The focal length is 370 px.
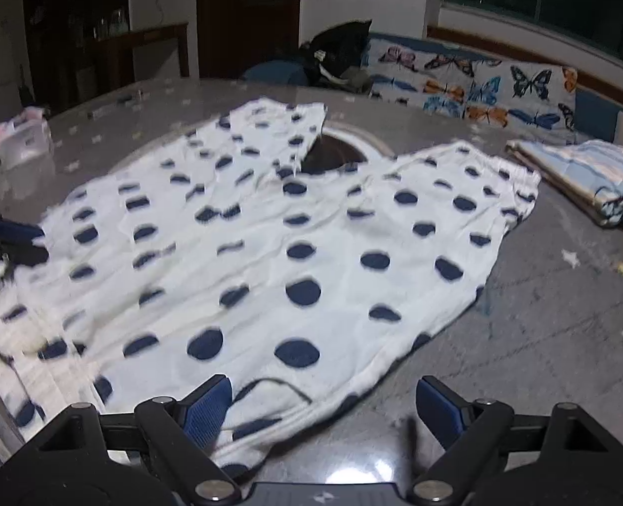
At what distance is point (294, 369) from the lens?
16.1 centimetres

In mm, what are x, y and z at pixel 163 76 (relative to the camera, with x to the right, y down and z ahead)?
(-1233, -1502, 2698)

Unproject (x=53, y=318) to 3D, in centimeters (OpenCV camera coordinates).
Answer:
(-15.9, 3.6, 18.6)

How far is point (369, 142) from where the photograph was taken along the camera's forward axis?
0.444 meters

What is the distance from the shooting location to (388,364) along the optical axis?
0.582 feet

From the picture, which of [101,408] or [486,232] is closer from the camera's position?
[101,408]

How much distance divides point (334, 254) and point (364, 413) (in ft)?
0.380

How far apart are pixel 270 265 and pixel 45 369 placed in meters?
0.152

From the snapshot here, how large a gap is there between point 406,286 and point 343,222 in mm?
77

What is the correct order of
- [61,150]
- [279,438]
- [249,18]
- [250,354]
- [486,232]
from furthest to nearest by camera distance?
[249,18]
[61,150]
[486,232]
[250,354]
[279,438]

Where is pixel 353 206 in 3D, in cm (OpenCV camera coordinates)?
(3.3, -3.7, 29.6)

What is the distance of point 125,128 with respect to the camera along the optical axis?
503mm

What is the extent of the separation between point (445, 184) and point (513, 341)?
0.191 m

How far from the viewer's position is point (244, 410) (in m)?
0.141

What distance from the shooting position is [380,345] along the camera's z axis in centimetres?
18.4

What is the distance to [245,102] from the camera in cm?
57.9

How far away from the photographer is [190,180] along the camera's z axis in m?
0.342

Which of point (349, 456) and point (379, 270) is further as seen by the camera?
point (379, 270)

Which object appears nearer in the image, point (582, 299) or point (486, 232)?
point (582, 299)

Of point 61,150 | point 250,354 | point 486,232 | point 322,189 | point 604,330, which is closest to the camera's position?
point 250,354

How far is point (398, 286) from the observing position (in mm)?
227

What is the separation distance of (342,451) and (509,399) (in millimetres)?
94

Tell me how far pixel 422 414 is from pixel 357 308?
99 mm
